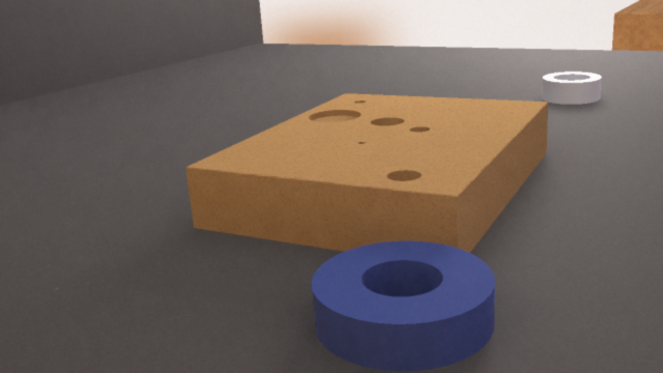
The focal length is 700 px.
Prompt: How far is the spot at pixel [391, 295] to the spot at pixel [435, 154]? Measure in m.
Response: around 0.10 m

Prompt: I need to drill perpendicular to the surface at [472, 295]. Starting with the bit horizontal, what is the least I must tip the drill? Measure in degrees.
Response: around 90 deg

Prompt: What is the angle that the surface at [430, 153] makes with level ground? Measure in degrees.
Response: around 0 deg

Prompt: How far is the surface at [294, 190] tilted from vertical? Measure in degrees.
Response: around 0 deg

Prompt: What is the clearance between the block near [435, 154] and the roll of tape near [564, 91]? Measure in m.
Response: around 0.15 m

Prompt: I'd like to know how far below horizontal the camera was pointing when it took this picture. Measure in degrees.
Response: around 19 deg

